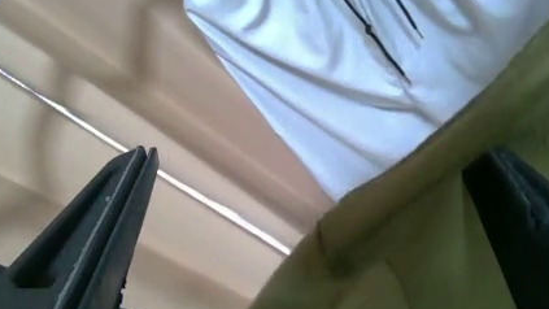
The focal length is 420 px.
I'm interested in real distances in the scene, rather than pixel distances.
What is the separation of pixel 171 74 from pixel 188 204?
206 millimetres

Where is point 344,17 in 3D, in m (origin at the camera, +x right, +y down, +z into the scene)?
(0.093, -0.181, 0.578)

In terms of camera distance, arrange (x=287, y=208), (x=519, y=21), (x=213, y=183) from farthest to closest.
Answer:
1. (x=287, y=208)
2. (x=213, y=183)
3. (x=519, y=21)

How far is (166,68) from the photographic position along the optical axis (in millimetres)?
670

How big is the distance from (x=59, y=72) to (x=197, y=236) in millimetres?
350

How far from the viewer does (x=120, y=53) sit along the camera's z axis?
0.641m

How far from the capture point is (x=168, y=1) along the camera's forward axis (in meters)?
0.615

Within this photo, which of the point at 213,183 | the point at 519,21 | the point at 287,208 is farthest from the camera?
the point at 287,208

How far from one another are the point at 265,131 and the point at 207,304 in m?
0.358

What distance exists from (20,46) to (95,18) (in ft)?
0.422

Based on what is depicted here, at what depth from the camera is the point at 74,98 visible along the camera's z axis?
546mm

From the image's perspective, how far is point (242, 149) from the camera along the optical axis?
804mm

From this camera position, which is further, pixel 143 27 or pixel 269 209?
pixel 269 209

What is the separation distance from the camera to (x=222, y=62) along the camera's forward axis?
65.6 cm

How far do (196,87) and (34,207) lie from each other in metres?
0.301

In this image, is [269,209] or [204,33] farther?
[269,209]

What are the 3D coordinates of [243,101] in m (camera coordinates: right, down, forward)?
(-0.052, -0.087, 0.725)

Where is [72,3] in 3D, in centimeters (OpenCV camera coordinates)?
(-27.0, -20.1, 58.3)

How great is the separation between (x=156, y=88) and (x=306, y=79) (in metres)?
0.238

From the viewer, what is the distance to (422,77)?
2.149 ft

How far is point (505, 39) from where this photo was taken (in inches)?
22.98

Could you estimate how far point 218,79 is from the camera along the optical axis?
692 millimetres
